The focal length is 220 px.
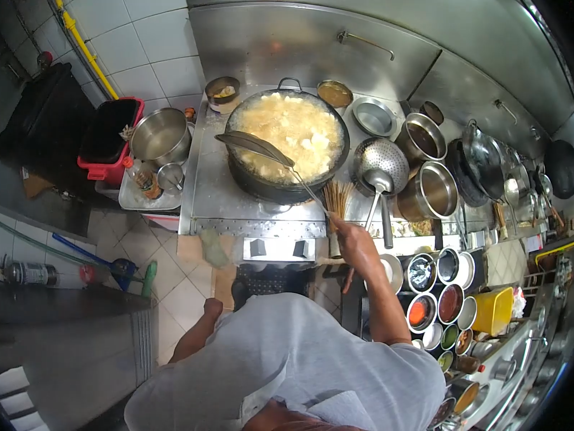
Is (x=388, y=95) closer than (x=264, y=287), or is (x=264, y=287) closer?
(x=388, y=95)

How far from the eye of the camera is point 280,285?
139.5 cm

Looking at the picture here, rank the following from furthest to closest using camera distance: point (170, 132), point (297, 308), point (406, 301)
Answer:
point (170, 132) → point (406, 301) → point (297, 308)

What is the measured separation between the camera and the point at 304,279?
1415mm

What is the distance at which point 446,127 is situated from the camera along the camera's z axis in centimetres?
113.2

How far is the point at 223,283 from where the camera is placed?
53.63 inches

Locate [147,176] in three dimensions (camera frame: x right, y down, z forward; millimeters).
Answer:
(-512, -142, 686)

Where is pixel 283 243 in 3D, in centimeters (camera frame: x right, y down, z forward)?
(-1.2, 9.7, 77.5)

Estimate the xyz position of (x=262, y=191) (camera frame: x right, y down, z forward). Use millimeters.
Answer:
(-94, -91, 843)

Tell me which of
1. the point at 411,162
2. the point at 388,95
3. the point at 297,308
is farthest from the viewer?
the point at 388,95

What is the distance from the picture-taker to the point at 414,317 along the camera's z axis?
687mm

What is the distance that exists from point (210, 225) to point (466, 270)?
1146 mm

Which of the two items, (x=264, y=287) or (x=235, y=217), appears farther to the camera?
(x=264, y=287)

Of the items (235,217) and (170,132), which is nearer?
(235,217)

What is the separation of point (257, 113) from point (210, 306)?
71.0cm

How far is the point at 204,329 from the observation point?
555 mm

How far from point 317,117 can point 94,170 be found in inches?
41.35

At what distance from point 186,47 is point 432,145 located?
123.1cm

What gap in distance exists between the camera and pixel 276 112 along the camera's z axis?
744 millimetres

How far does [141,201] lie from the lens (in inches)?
30.96

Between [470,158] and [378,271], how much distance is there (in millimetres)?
1065

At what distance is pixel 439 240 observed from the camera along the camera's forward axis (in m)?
0.81

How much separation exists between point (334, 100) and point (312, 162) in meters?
0.42
